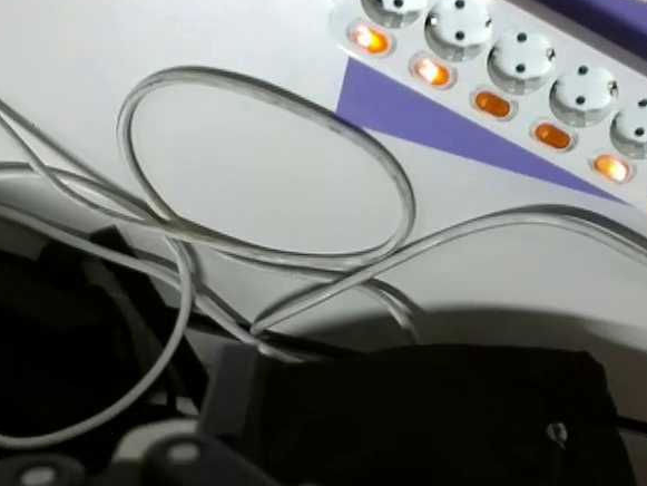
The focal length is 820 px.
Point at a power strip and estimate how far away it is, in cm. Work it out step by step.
Location: (506, 61)
Edge pixels: (545, 157), (608, 42)
Size in pixels = sqrt((608 - 545)**2 + (157 - 42)**2) = 131 px
Physical size ~ 7.5 cm
Depth = focal length * physical size / size in pixels = 820 * 7.5 / 131 = 46.9 cm
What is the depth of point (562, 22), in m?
0.472
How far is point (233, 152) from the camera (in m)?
0.594
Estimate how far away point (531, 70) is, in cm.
49.4
